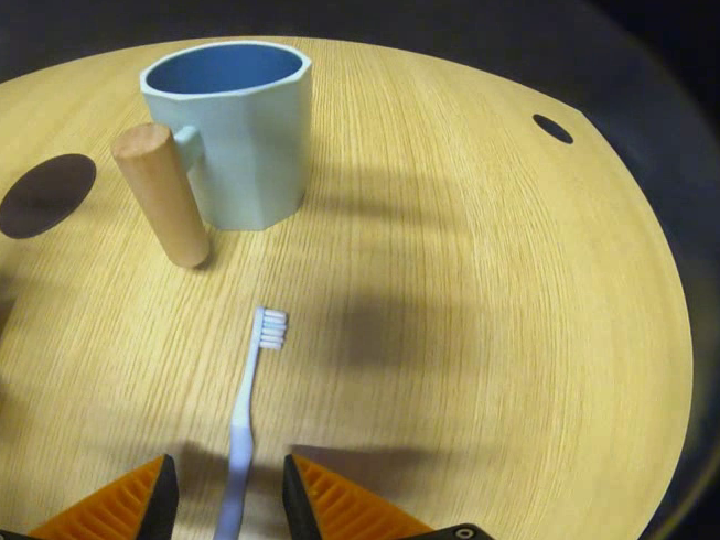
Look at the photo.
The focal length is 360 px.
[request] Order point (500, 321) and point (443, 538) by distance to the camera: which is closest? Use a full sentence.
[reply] Weighing point (500, 321) against point (443, 538) for camera distance, the nearer is point (443, 538).
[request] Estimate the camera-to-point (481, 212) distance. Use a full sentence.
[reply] Point (481, 212) has a depth from the camera of 27 cm.
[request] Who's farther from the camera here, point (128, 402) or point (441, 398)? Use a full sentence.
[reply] Of the pair point (128, 402) and point (441, 398), the one farther out is point (441, 398).
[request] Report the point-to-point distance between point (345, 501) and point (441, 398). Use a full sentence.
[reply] Between point (345, 501) and point (441, 398), the distance is 10 cm.
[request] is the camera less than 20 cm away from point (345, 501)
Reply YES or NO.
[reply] YES
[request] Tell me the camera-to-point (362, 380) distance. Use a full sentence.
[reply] Measured from the camera, point (362, 380) is 18 cm away.
